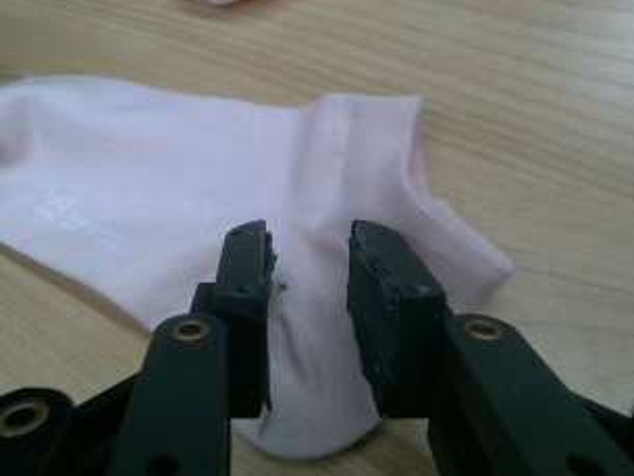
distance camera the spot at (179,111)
It's 141mm away.
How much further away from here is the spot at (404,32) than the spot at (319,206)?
Around 54mm, I think.
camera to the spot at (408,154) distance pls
Its depth is about 101mm.
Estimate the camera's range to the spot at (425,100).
The camera is 140mm from the spot at (425,100).
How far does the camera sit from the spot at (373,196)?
96mm.
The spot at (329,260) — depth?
I'd say 96mm.
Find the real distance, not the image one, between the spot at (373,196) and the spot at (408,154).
Best guess: 13mm.
